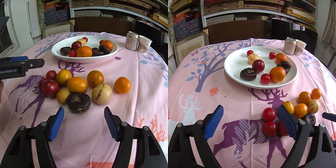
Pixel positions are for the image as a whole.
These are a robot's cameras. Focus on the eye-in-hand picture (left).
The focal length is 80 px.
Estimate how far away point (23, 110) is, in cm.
14.7
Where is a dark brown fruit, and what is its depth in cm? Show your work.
Pixel: (79, 102)
Edge pixels: (66, 102), (90, 102)
Apparent size = 90 - 66 = 24 px
Physical size ≈ 4.4 cm
Depth = focal length · physical size / apparent size = 80 · 4.4 / 24 = 14.7 cm
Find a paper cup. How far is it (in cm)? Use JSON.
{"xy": [144, 44], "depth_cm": 24.5}
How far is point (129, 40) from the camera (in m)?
0.281
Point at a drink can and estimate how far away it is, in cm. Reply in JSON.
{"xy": [131, 40], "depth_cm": 27.4}
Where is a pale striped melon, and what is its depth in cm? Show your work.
Pixel: (101, 93)
Edge pixels: (92, 89), (111, 98)
Apparent size = √((111 - 92)² + (98 - 89)²) = 21 px
Physical size ≈ 3.6 cm
Depth = focal length · physical size / apparent size = 80 · 3.6 / 21 = 13.7 cm
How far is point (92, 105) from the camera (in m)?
0.153
